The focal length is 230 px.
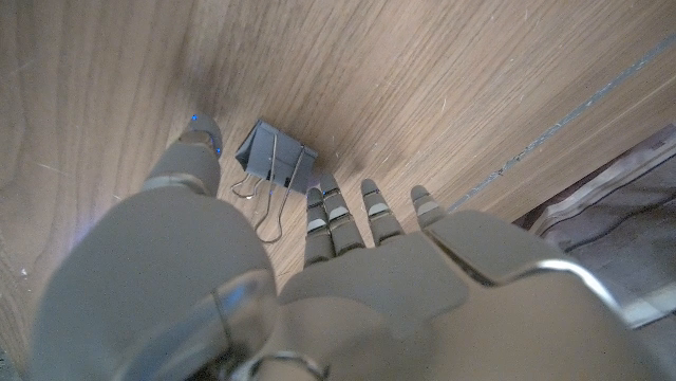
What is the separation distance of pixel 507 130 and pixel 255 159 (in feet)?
0.854

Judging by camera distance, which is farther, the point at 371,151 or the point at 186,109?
the point at 371,151

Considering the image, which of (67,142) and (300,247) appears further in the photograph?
(300,247)

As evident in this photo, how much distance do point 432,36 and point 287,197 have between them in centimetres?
15.9

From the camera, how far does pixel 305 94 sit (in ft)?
0.498

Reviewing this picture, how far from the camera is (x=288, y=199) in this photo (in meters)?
0.225

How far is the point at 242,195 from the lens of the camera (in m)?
0.199

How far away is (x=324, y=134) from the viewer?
181 mm

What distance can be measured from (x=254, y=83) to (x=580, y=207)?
24.46 inches

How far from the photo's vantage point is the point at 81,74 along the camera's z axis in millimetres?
110

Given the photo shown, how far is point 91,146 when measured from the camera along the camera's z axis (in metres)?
0.135

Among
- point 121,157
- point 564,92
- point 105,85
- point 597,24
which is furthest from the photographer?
point 564,92

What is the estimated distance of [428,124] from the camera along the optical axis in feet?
0.677

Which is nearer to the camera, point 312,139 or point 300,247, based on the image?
point 312,139

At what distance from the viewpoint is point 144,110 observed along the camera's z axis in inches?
5.10

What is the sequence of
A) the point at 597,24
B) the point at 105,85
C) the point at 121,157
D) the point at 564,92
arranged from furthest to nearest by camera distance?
1. the point at 564,92
2. the point at 597,24
3. the point at 121,157
4. the point at 105,85

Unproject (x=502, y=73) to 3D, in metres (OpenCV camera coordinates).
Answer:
(0.137, -0.091, 0.190)

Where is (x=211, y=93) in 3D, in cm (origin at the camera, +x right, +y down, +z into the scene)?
(-6.9, -5.4, 13.4)

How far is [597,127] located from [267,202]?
1.392ft

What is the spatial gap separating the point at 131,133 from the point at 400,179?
0.747 ft

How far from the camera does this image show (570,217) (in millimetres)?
458

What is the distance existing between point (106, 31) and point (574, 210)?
2.234ft

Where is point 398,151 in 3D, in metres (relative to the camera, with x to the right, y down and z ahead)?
(0.062, -0.039, 0.223)
